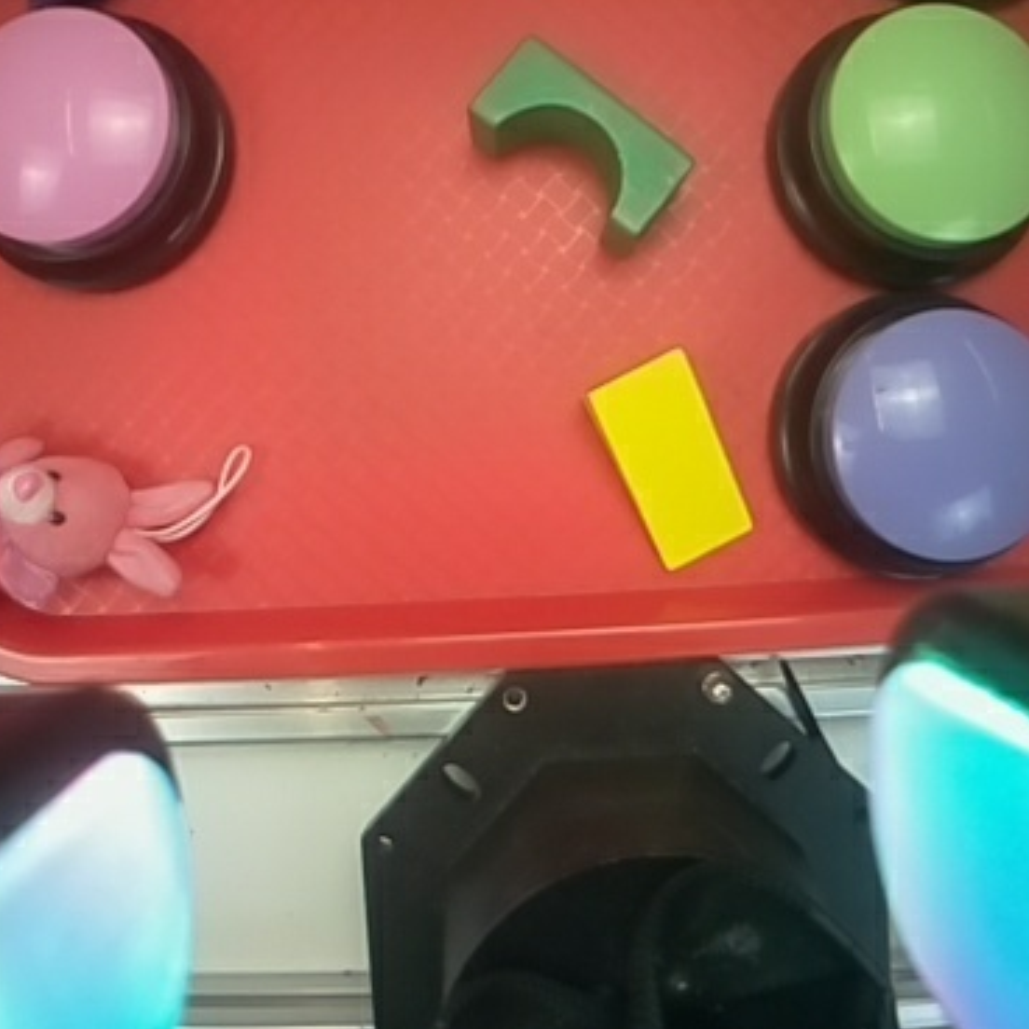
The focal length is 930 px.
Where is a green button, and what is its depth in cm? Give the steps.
Pixel: (940, 118)
Endpoints: (943, 6), (943, 247)
Size in pixels = 247 - 6 = 241 px
Physical size ≈ 7.1 cm
Distance from the camera = focal length * physical size / size in pixels = 930 * 7.1 / 241 = 27.4 cm
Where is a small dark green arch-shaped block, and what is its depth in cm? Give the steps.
Pixel: (543, 99)
Endpoints: (492, 81), (662, 208)
Size in pixels = sqrt((662 - 492)^2 + (208 - 81)^2) = 212 px
Physical size ≈ 6.1 cm
Distance from the camera = focal length * physical size / size in pixels = 930 * 6.1 / 212 = 26.8 cm
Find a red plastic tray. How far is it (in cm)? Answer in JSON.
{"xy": [401, 314], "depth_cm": 29.1}
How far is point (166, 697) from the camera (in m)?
0.28
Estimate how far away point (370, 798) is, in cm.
28.3
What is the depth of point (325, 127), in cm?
29.5
